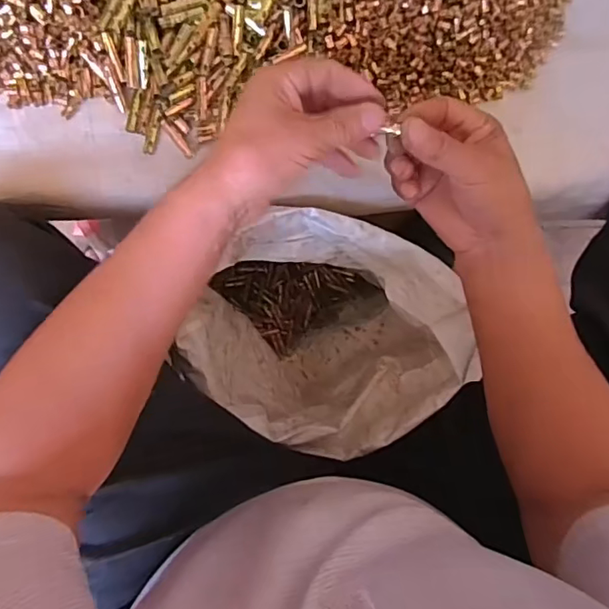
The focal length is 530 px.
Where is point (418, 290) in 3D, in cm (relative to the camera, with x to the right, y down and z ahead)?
(11.1, -1.4, 52.1)

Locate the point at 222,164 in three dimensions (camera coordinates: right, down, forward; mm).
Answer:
(-53, -91, 342)

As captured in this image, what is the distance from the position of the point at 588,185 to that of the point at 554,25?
159 mm

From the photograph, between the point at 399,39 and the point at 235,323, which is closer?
the point at 399,39

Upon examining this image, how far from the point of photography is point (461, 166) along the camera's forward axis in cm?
37.8

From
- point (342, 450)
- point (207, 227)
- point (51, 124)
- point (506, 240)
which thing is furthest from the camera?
point (342, 450)

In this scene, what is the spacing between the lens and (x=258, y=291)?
82.1 cm

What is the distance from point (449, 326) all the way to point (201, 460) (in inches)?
10.30

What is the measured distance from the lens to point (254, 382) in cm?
63.7

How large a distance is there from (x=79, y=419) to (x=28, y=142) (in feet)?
0.84

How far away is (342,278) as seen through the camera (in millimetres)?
891

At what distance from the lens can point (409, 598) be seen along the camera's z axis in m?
0.30

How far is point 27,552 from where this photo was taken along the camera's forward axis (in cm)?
27.4

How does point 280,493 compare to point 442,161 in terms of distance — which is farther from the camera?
point 280,493

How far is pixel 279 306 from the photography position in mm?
829

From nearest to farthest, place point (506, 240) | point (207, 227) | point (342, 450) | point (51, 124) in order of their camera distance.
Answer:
point (207, 227)
point (506, 240)
point (51, 124)
point (342, 450)

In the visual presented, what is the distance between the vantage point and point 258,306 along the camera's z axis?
0.82 meters

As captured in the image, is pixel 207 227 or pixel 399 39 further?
pixel 399 39

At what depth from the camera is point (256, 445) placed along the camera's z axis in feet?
1.73

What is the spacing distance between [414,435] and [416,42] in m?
0.37

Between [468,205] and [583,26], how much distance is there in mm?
278

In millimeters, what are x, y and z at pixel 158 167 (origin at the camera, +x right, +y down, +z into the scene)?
(-127, -120, 457)

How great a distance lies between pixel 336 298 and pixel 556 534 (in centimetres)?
52.1
